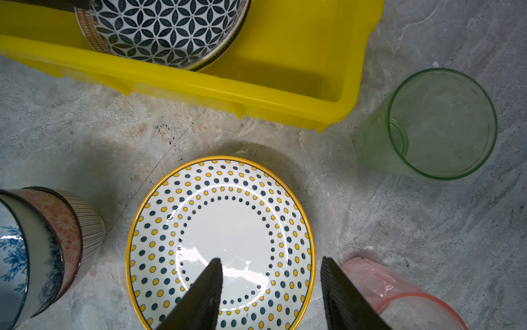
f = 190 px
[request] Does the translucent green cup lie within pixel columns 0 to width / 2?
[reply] no
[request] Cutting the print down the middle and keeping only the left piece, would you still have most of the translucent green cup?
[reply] no
